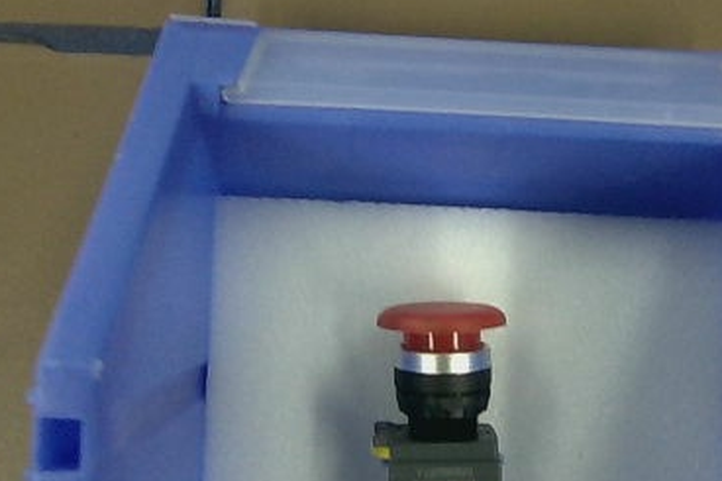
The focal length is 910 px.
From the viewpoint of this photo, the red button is 10.3 inches away.
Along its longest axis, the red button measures 1.3 inches.
